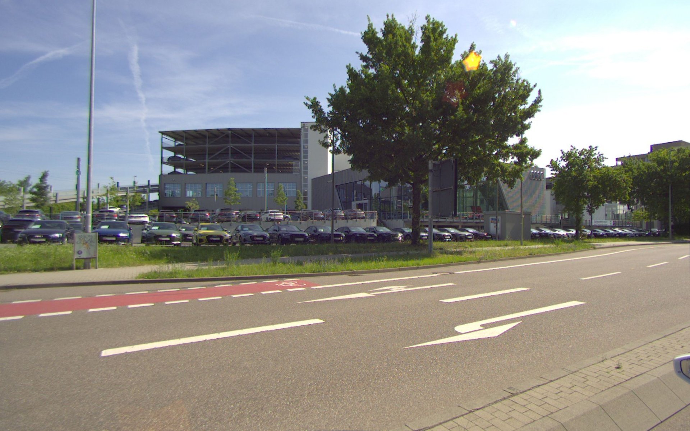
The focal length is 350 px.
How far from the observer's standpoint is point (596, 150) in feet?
113

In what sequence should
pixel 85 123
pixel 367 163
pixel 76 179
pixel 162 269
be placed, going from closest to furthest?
1. pixel 162 269
2. pixel 85 123
3. pixel 367 163
4. pixel 76 179

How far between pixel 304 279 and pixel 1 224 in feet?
80.8

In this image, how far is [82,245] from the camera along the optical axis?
12482mm

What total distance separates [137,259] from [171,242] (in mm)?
4101

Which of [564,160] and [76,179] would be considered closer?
[564,160]

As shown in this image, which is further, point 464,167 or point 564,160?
point 564,160

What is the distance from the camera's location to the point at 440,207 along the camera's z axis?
17759 mm

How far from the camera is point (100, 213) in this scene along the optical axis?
3092 cm

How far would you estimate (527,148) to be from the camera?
21038 millimetres

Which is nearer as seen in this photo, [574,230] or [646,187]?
[574,230]

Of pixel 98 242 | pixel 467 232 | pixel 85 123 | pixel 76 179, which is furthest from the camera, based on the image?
pixel 76 179

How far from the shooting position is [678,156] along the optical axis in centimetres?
4086

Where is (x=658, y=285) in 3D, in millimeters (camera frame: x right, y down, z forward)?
(7674, 1597, 8725)

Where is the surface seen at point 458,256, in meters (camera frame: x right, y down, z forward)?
(4.98, 1.66, 15.95)

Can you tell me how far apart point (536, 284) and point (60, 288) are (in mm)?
12154

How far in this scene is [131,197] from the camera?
48.1 meters

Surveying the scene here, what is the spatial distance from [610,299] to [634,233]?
43.8 meters

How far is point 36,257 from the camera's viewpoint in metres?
12.8

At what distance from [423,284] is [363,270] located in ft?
12.7

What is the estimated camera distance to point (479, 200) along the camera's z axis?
78.6 meters

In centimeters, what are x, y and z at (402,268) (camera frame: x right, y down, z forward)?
(207, 181, 1325)

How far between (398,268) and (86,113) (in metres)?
12.5
